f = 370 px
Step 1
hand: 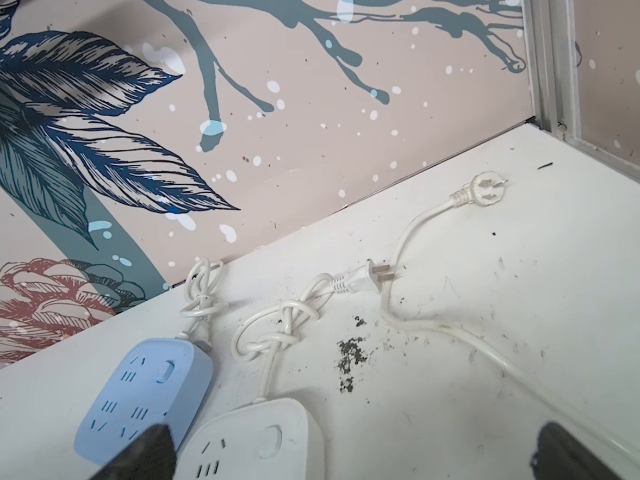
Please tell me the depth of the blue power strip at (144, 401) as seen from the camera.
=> 31.5 centimetres.
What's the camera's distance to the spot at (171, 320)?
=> 45.8 centimetres.
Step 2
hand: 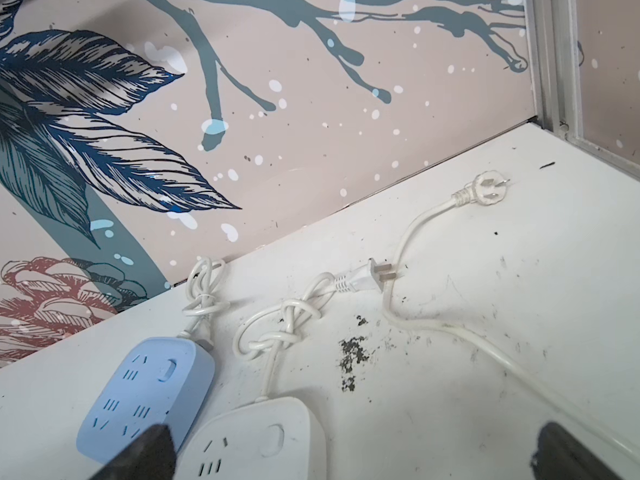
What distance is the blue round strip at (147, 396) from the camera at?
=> 31.7 centimetres.
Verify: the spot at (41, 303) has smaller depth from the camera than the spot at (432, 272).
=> No.
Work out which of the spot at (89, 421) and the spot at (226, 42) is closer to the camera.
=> The spot at (89, 421).
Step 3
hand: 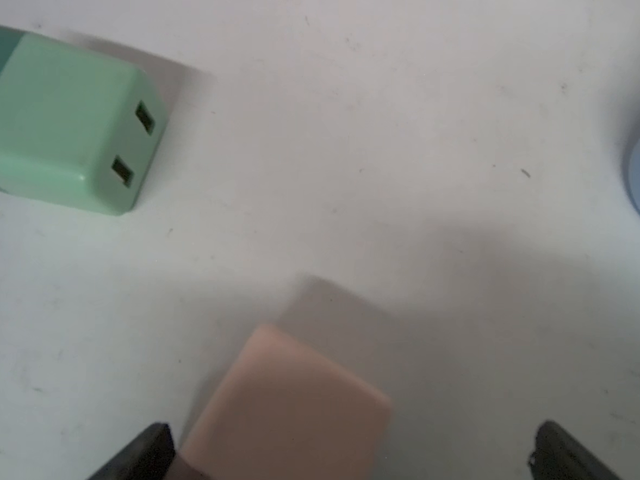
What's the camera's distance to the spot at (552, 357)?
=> 11.6 centimetres.
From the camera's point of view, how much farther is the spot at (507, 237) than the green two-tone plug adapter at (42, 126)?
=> 2.1 centimetres.
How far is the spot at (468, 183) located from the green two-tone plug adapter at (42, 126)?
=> 13.2 centimetres.
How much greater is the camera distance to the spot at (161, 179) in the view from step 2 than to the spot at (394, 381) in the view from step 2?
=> 21.8 centimetres.
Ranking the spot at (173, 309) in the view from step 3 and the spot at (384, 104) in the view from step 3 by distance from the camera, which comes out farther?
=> The spot at (384, 104) in the view from step 3.
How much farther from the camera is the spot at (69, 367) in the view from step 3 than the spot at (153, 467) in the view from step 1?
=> 2.3 centimetres.
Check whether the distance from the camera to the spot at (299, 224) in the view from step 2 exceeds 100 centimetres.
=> No.
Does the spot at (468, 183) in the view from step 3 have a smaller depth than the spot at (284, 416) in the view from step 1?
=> Yes.
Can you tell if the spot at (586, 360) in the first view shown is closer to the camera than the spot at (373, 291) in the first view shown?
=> Yes.
